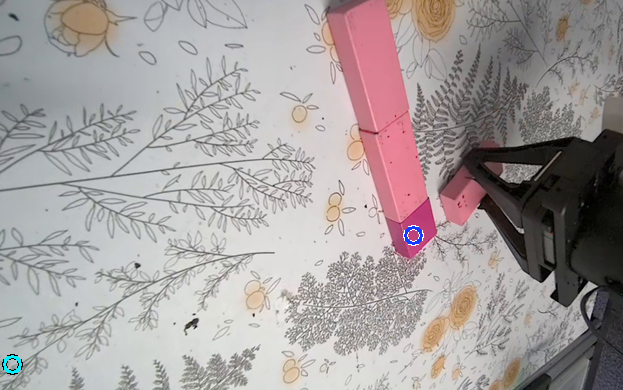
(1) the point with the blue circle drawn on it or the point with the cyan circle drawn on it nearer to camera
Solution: Measured from the camera, the closer of the point with the blue circle drawn on it and the point with the cyan circle drawn on it is the point with the cyan circle drawn on it.
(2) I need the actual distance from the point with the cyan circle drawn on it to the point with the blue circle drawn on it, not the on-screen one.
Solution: A straight line from the point with the cyan circle drawn on it to the point with the blue circle drawn on it would be 20.1cm long.
